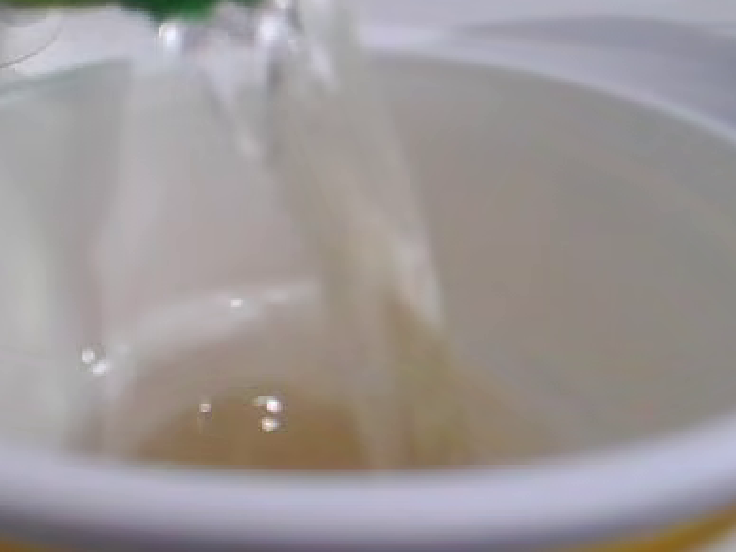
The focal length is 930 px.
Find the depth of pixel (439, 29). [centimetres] 37.8 cm.
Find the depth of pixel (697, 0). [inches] 16.0 in.
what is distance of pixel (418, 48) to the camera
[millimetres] 363 mm.
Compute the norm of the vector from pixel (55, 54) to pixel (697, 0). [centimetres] 26.4 cm.
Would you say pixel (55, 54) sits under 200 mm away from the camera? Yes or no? No.
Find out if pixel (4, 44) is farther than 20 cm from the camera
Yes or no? Yes.
